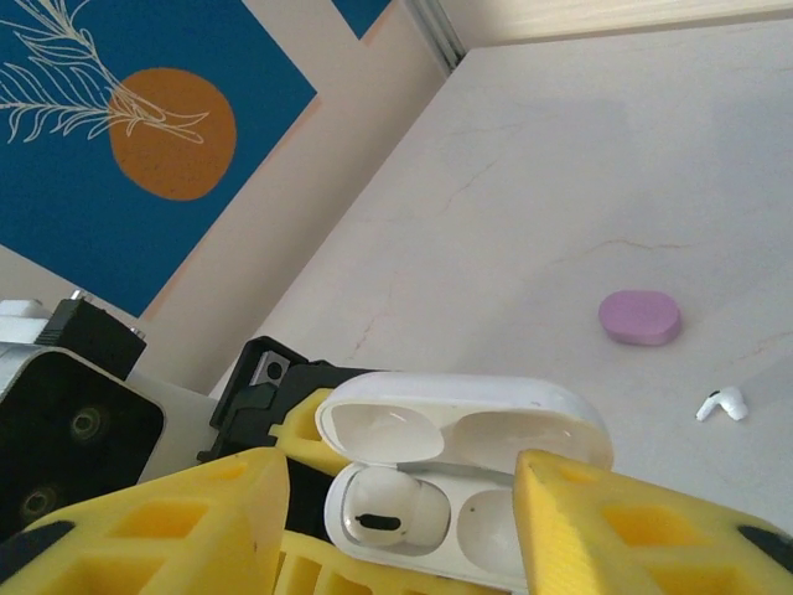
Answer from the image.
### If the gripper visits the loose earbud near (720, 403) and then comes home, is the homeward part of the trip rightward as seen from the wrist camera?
no

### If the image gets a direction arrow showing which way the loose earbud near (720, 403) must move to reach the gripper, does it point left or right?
left

